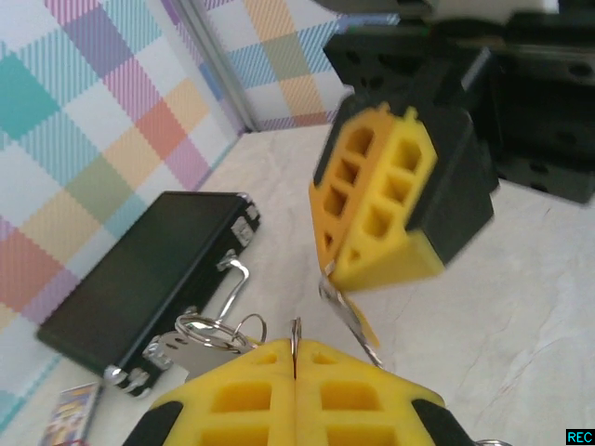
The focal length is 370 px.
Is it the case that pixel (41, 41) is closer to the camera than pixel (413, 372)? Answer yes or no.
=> no
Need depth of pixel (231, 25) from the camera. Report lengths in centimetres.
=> Around 75.2 centimetres.
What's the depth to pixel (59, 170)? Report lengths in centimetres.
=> Depth: 56.4 centimetres.
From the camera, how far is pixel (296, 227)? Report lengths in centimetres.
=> The camera is 54.6 centimetres from pixel (296, 227).
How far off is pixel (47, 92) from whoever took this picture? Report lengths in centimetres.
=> About 54.8 centimetres.
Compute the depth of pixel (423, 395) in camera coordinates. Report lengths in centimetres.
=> It's 6.5 centimetres away.
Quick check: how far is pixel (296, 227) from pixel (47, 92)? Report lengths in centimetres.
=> Just about 42.8 centimetres.
